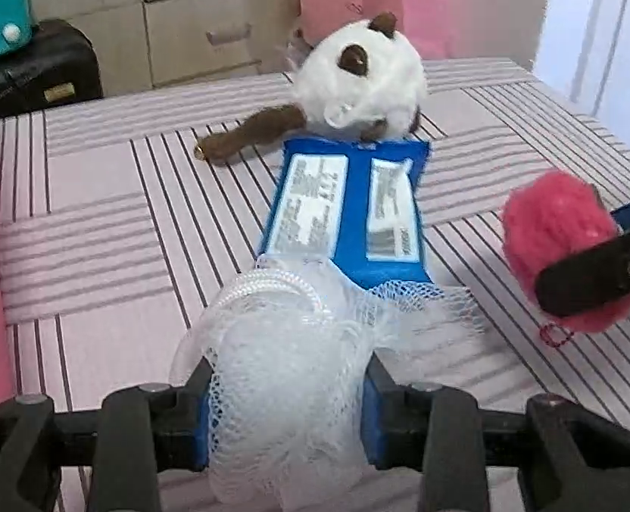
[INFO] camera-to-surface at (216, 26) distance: 109.5 centimetres.
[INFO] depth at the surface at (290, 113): 32.8 centimetres.
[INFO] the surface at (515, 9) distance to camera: 64.8 centimetres.
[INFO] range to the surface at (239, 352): 12.9 centimetres.
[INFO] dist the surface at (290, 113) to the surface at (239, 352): 22.6 centimetres.
